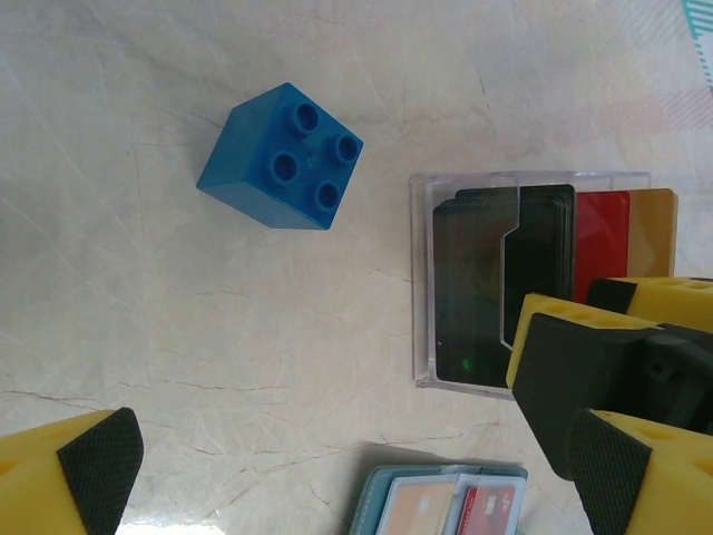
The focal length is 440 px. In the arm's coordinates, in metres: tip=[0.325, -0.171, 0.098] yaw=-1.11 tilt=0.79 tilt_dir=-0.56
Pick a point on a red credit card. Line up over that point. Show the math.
Red credit card: pixel (488, 504)
Where the gripper would land: (203, 357)
Offset right in the image ≈ 0.162 m
Offset up in the image ≈ -0.115 m
Image right, in the arm's axes = (cos(yaw), sin(yaw)) = (cos(-1.11), sin(-1.11)) = (0.445, -0.896)
Image up, in the arm's axes = (-sin(yaw), cos(yaw)) = (0.896, 0.445)
Move = offset right · image right + offset up · image up = 0.162 · (0.445, -0.896) + (-0.115) · (0.896, 0.445) = (-0.031, -0.196) m
Goal = tip + move = (0.325, -0.171) + (-0.031, -0.196) = (0.294, -0.367) m
Distance to move = √((-0.031)² + (-0.196)²) = 0.198 m
Lined up to begin with (within 0.02 m)? 0.198 ≥ 0.02, so no
